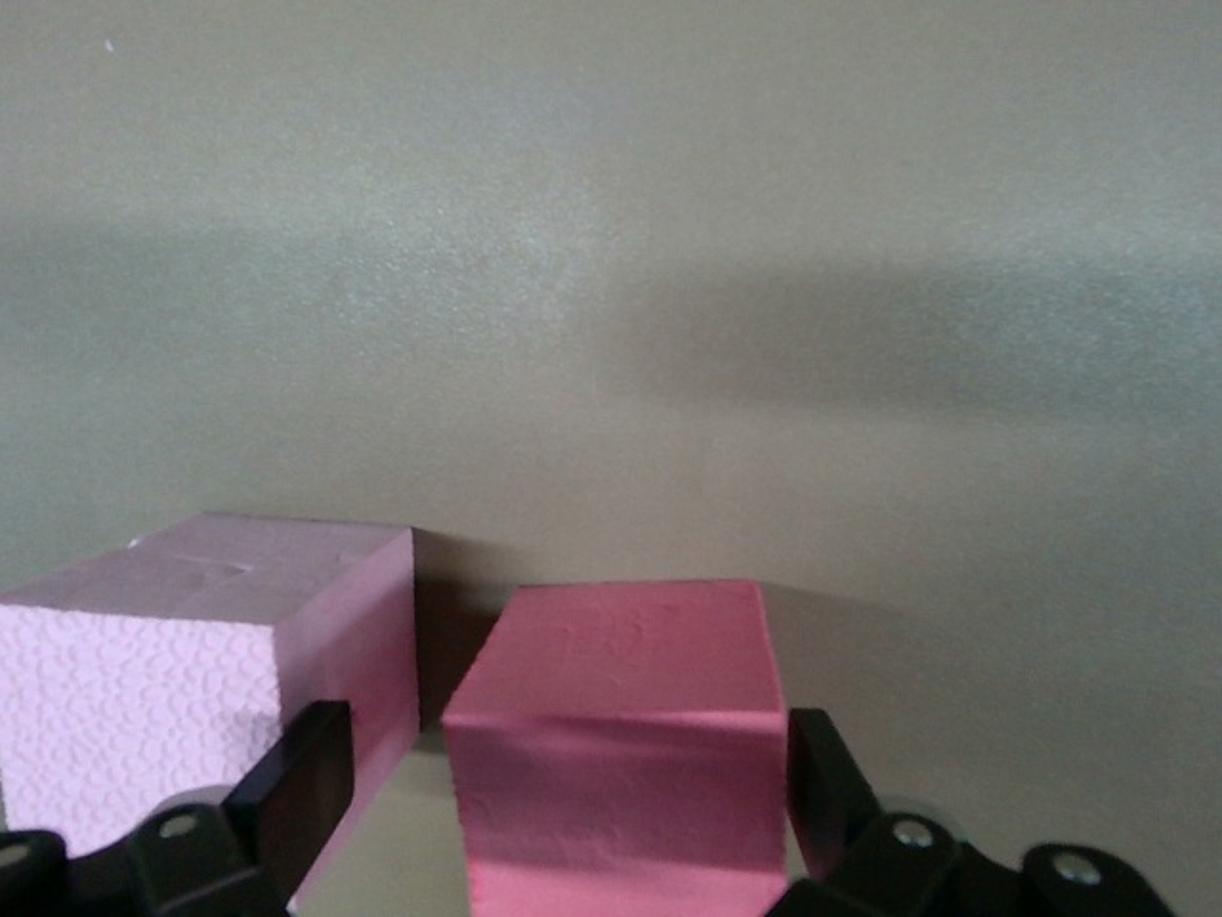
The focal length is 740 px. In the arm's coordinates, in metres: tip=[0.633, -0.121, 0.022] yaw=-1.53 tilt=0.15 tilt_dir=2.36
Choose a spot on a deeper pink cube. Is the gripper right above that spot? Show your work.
Deeper pink cube: pixel (623, 726)
Spot straight below the gripper: (570, 746)
Error right in the image ≈ 0.016 m
Error up in the image ≈ 0.023 m
Image right, in the arm's axes = (cos(yaw), sin(yaw)) = (cos(-1.53), sin(-1.53)) = (0.041, -0.999)
Image up, in the arm's axes = (-sin(yaw), cos(yaw)) = (0.999, 0.041)
Move = error right × image right + error up × image up = 0.016 × (0.041, -0.999) + 0.023 × (0.999, 0.041) = (0.024, -0.015) m
New position = tip + move = (0.633, -0.121) + (0.024, -0.015) = (0.657, -0.136) m
Distance to move = √(0.024² + (-0.015)²) = 0.028 m
Lined up (within 0.02 m)? 0.028 ≥ 0.02, so no
